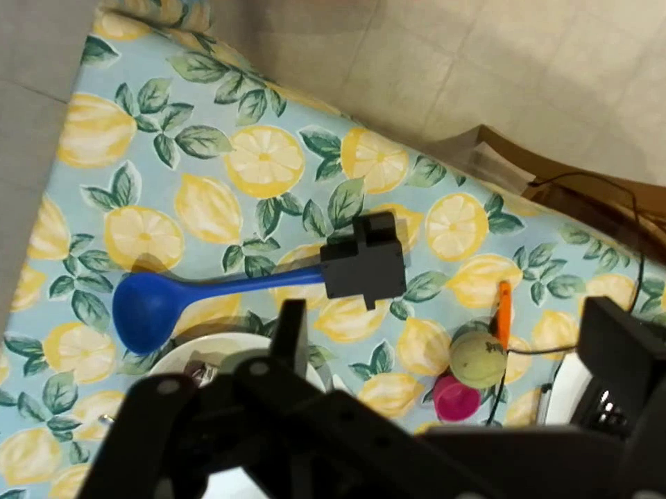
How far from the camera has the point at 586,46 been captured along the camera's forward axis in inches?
50.42

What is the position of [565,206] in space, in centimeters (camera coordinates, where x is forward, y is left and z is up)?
(90.2, -41.9, 7.7)

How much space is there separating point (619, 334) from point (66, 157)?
502 millimetres

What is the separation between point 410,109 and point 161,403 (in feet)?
4.161

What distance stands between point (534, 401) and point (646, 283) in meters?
0.209

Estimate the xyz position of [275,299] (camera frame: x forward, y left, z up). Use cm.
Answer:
(57.5, 6.4, -5.6)

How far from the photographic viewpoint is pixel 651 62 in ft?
4.307

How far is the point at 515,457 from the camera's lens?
88 mm

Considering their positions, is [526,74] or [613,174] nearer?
[526,74]

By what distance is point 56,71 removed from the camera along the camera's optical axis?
1.146 meters

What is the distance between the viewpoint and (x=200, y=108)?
494 mm

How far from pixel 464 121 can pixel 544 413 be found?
2.778 feet

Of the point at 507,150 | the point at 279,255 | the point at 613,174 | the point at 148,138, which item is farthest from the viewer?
the point at 613,174

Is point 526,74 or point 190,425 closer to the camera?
point 190,425

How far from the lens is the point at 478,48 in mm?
1254

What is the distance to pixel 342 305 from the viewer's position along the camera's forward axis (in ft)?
1.930

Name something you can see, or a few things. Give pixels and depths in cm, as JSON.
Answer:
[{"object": "orange stick", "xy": [505, 308], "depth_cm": 60.1}, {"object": "pink cup", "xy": [456, 400], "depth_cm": 62.8}, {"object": "blue ladle", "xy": [171, 295], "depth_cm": 54.3}, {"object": "black block", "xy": [364, 274], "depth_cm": 52.8}]

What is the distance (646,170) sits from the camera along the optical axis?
1.423 meters
